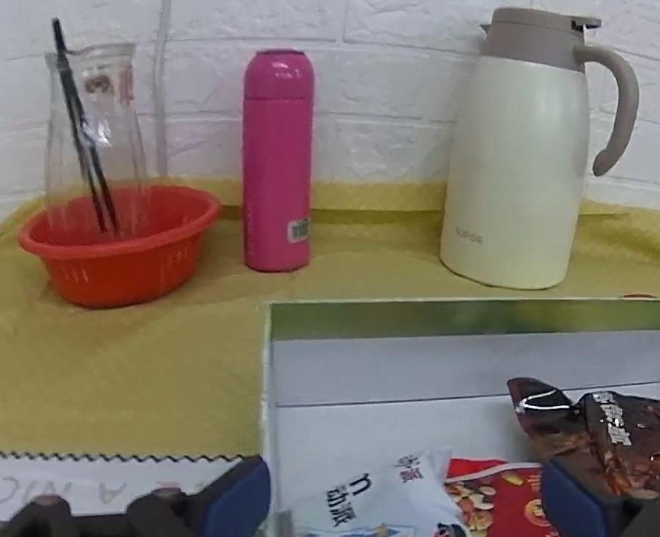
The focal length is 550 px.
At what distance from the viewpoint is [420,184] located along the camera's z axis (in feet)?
1.894

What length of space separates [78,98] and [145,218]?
12.4 cm

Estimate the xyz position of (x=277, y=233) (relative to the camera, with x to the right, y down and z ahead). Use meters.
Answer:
(-0.048, -0.032, 0.497)

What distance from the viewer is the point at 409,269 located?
52.4cm

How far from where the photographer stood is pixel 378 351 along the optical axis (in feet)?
1.004

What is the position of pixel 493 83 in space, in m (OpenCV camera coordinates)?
(0.138, -0.167, 0.453)

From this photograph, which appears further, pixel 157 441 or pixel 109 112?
pixel 109 112

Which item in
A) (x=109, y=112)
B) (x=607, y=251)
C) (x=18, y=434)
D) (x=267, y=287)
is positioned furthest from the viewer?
(x=607, y=251)

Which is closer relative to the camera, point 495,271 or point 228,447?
point 228,447

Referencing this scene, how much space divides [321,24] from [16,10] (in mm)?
335

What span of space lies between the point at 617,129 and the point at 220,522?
0.437 m

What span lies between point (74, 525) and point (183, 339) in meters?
0.312

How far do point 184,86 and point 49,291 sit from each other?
23.8 cm

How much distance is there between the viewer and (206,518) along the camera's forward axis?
106 mm

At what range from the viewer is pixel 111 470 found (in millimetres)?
263

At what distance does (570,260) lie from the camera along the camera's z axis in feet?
1.846

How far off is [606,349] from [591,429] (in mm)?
92

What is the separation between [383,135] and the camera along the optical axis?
0.562m

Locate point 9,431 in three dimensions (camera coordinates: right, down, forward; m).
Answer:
(-0.200, 0.090, 0.284)

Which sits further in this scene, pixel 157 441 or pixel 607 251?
pixel 607 251

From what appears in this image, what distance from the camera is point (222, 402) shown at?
32.3 cm

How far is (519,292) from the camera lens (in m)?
0.495

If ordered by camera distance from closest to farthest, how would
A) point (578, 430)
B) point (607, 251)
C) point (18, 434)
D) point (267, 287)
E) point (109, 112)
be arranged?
point (578, 430), point (18, 434), point (109, 112), point (267, 287), point (607, 251)
